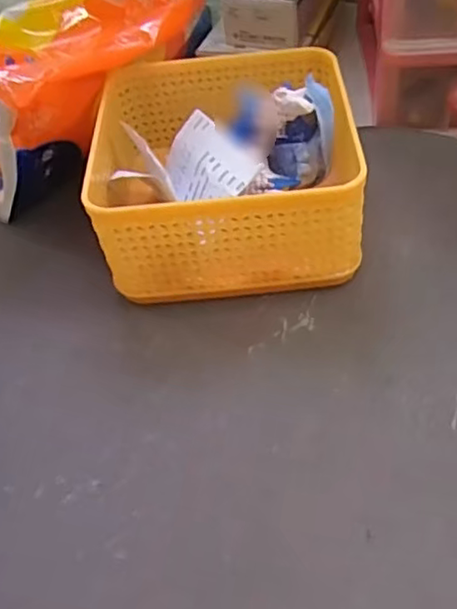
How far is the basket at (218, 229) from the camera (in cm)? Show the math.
Edge pixels: (83, 176), (366, 176)
Actual size ≈ 15.3 cm
Size in the image = 366 - 83 = 283 px
Focal length ≈ 630 px
Depth = focal length · actual size / size in the image = 630 · 15.3 / 283 = 34.1 cm
